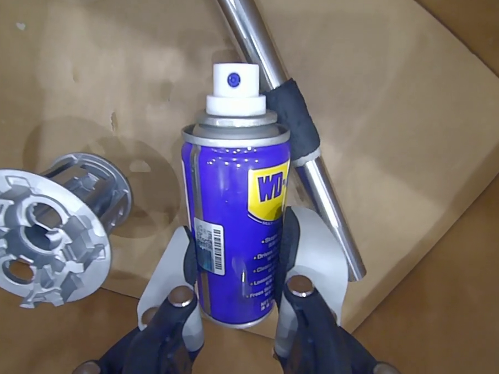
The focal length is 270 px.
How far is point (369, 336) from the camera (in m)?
0.204
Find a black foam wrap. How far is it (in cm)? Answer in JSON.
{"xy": [294, 105], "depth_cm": 11.5}
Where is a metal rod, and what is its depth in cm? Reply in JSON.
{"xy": [246, 24], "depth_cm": 10.2}
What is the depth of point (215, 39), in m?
0.115
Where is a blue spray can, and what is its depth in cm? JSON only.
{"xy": [230, 184], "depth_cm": 9.6}
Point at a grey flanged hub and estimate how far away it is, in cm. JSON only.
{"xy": [31, 239], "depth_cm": 9.9}
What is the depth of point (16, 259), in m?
0.100
